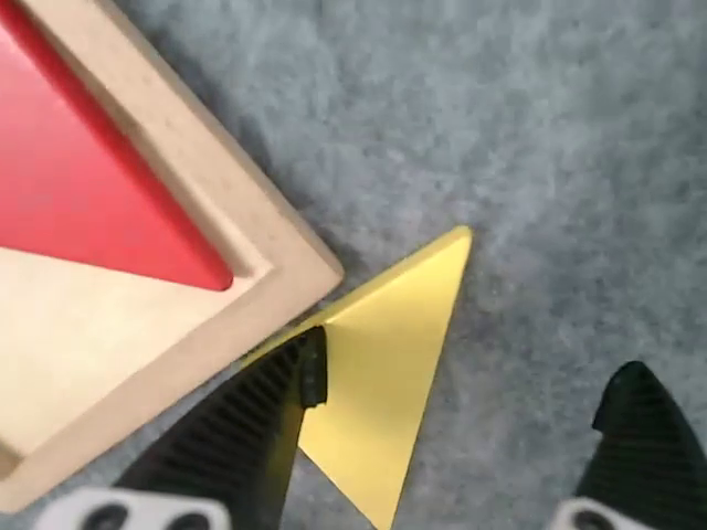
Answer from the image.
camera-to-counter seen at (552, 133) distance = 114 mm
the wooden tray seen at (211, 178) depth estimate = 103 mm
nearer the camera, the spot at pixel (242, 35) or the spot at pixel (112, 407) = The spot at pixel (242, 35)
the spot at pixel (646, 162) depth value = 118 mm
